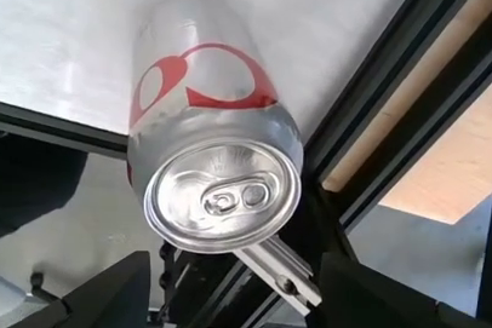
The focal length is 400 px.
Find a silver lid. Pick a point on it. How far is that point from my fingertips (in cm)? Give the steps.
Where the fingertips would meet: pixel (236, 269), depth ~ 10.9 cm
Silver lid: pixel (224, 191), depth ~ 13.5 cm
Forward = object depth - fingertip depth = 13.5 - 10.9 = 2.6 cm
Right of the fingertips ~ -0.2 cm
Down from the fingertips ~ -2.2 cm
Total distance = sqrt(forward**2 + right**2 + down**2) = sqrt(2.6**2 + (-0.2)**2 + (-2.2)**2) = 3.4 cm
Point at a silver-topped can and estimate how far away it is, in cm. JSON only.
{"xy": [216, 153], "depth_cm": 12.5}
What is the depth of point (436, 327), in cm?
6.5
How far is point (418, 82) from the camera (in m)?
0.254
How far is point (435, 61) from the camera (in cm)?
24.4
